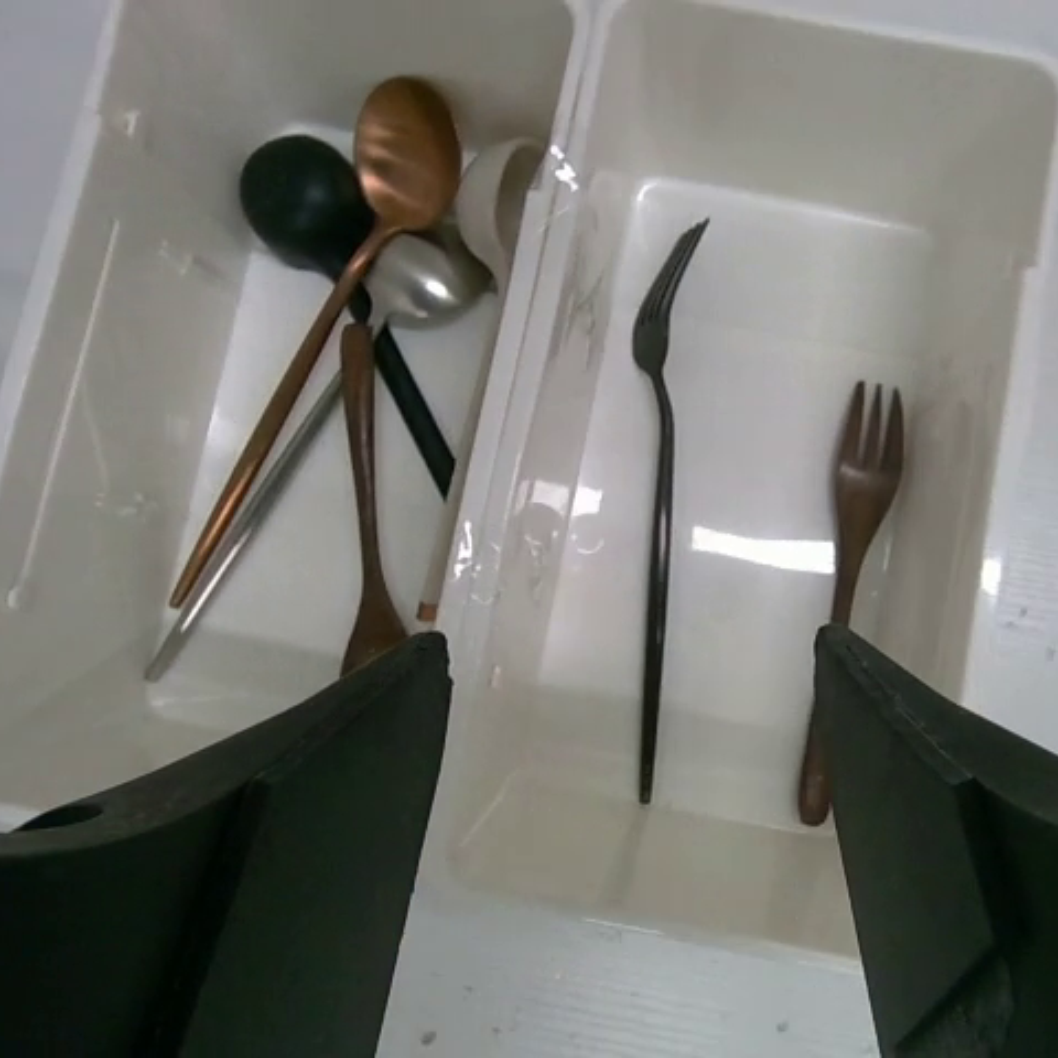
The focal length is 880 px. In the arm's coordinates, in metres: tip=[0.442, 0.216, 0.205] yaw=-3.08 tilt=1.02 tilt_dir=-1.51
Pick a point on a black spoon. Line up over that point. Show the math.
Black spoon: at (300, 199)
Where the gripper would land: (650, 654)
Offset right in the picture ~ -0.127 m
Offset up in the picture ~ 0.165 m
Picture right, in the arm's axes = (cos(yaw), sin(yaw)) = (cos(-3.08), sin(-3.08)) = (-0.998, -0.062)
Picture up, in the arm's axes = (-sin(yaw), cos(yaw)) = (0.062, -0.998)
Move = offset right * picture right + offset up * picture up = -0.127 * (-0.998, -0.062) + 0.165 * (0.062, -0.998) = (0.137, -0.157) m
New position = tip + move = (0.442, 0.216) + (0.137, -0.157) = (0.579, 0.059) m
Distance to move = sqrt(0.137**2 + (-0.157)**2) = 0.208 m
Lined up before moving (within 0.02 m)? 0.208 >= 0.02, so no
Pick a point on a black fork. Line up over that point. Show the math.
Black fork: at (657, 532)
Where the gripper would land: (650, 654)
Offset right in the picture ~ 0.003 m
Offset up in the picture ~ 0.045 m
Picture right, in the arm's axes = (cos(yaw), sin(yaw)) = (cos(-3.08), sin(-3.08)) = (-0.998, -0.062)
Picture up, in the arm's axes = (-sin(yaw), cos(yaw)) = (0.062, -0.998)
Move = offset right * picture right + offset up * picture up = 0.003 * (-0.998, -0.062) + 0.045 * (0.062, -0.998) = (0.000, -0.045) m
New position = tip + move = (0.442, 0.216) + (0.000, -0.045) = (0.442, 0.171) m
Distance to move = sqrt(0.000**2 + (-0.045)**2) = 0.045 m
Lined up before moving (within 0.02 m)? 0.045 >= 0.02, so no
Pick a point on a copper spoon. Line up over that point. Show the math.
Copper spoon: at (404, 144)
Where the gripper would land: (650, 654)
Offset right in the picture ~ -0.085 m
Offset up in the picture ~ 0.179 m
Picture right, in the arm's axes = (cos(yaw), sin(yaw)) = (cos(-3.08), sin(-3.08)) = (-0.998, -0.062)
Picture up, in the arm's axes = (-sin(yaw), cos(yaw)) = (0.062, -0.998)
Move = offset right * picture right + offset up * picture up = -0.085 * (-0.998, -0.062) + 0.179 * (0.062, -0.998) = (0.096, -0.173) m
New position = tip + move = (0.442, 0.216) + (0.096, -0.173) = (0.538, 0.043) m
Distance to move = sqrt(0.096**2 + (-0.173)**2) = 0.198 m
Lined up before moving (within 0.02 m)? 0.198 >= 0.02, so no
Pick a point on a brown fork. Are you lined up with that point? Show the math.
Brown fork: at (845, 574)
Where the gripper would land: (650, 654)
Offset right in the picture ~ 0.072 m
Offset up in the picture ~ 0.029 m
Picture right, in the arm's axes = (cos(yaw), sin(yaw)) = (cos(-3.08), sin(-3.08)) = (-0.998, -0.062)
Picture up, in the arm's axes = (-sin(yaw), cos(yaw)) = (0.062, -0.998)
Move = offset right * picture right + offset up * picture up = 0.072 * (-0.998, -0.062) + 0.029 * (0.062, -0.998) = (-0.070, -0.033) m
New position = tip + move = (0.442, 0.216) + (-0.070, -0.033) = (0.372, 0.183) m
Distance to move = sqrt((-0.070)**2 + (-0.033)**2) = 0.077 m
Lined up (within 0.02 m)? 0.077 >= 0.02, so no
